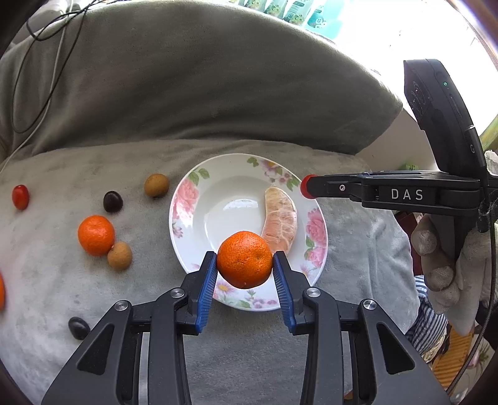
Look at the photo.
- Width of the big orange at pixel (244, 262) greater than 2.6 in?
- no
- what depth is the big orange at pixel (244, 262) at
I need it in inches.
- 4.1 in
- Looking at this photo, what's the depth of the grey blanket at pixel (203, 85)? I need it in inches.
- 8.3 in
